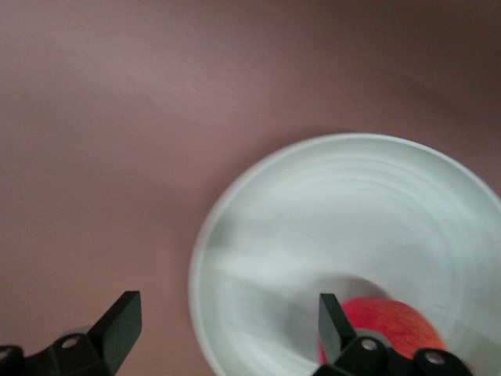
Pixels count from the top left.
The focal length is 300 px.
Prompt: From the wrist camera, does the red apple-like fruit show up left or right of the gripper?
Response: right

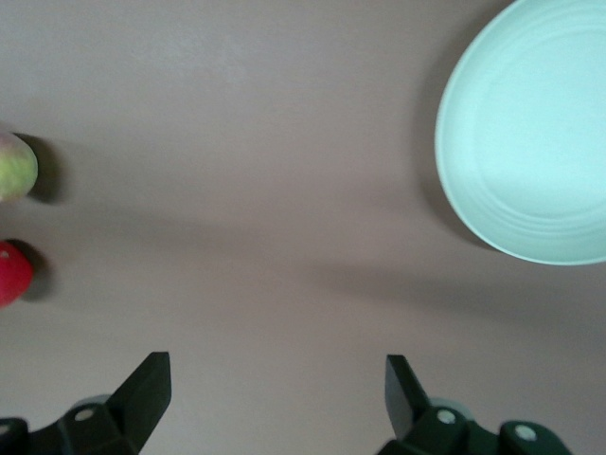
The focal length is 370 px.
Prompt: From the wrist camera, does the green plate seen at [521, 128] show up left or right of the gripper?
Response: right

